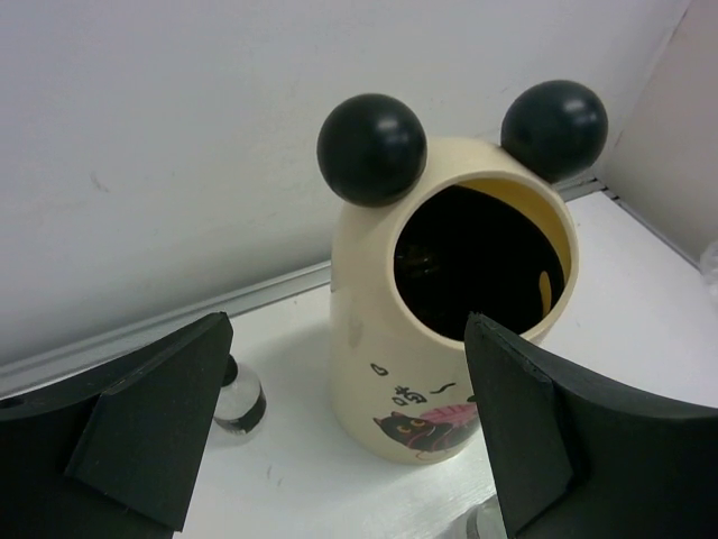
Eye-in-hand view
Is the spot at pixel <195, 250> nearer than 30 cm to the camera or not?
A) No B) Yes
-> A)
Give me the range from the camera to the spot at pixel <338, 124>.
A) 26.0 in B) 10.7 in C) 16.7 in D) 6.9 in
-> B)
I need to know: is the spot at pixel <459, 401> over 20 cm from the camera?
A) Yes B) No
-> A)
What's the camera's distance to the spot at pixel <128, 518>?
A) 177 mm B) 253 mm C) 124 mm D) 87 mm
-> D)
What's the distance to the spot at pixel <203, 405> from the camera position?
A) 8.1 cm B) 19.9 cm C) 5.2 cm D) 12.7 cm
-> D)
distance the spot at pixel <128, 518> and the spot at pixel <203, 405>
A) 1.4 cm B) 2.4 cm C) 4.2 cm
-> C)
